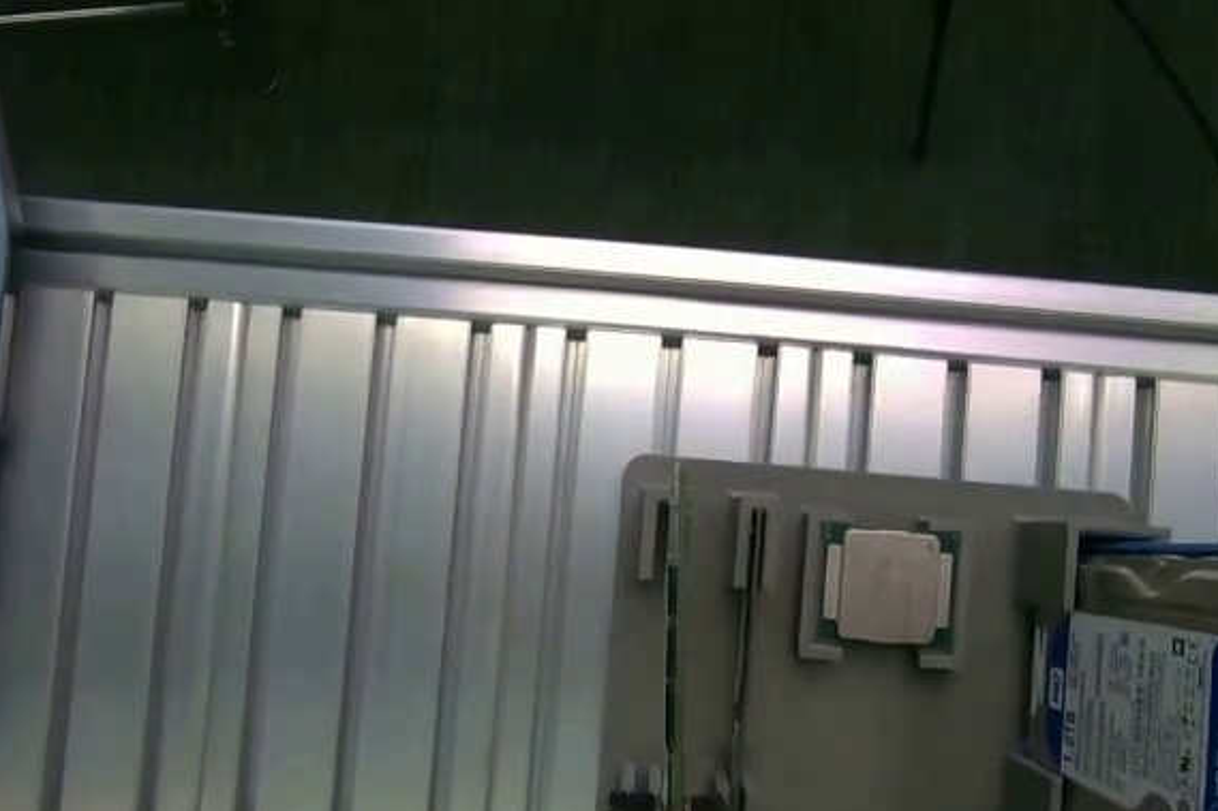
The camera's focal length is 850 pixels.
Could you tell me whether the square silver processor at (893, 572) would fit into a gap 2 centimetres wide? no
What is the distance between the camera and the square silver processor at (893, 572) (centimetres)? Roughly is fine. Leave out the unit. 32
